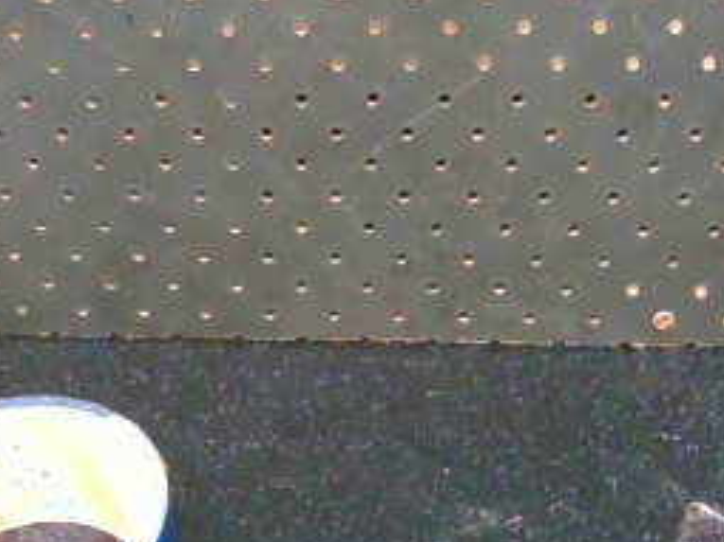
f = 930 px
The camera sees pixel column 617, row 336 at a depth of 15.3 in.
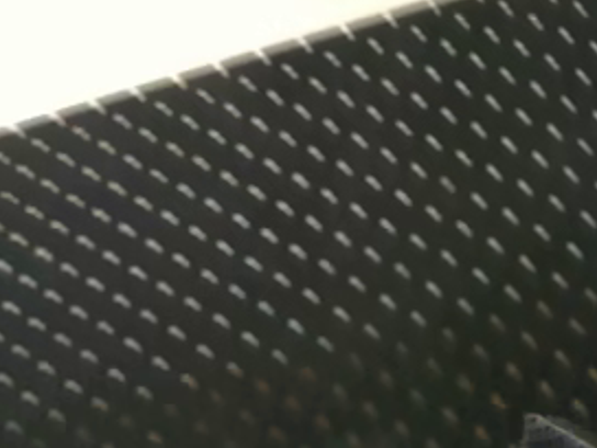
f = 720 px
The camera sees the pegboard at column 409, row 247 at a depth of 16.3 in.
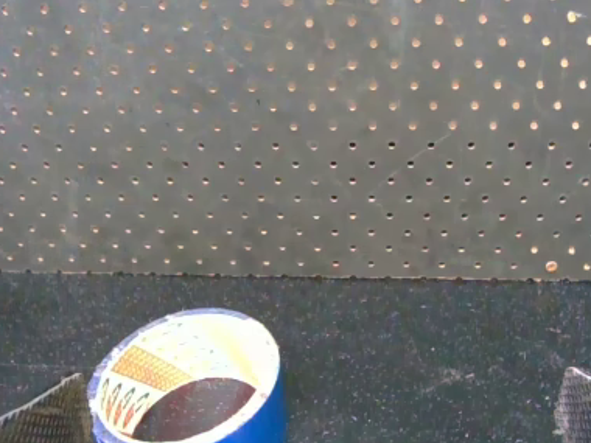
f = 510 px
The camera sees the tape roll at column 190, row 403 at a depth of 11.5 in.
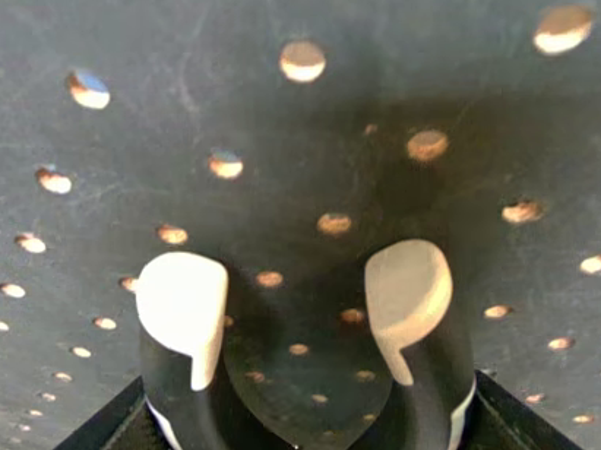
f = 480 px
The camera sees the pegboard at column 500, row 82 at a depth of 2.1 in.
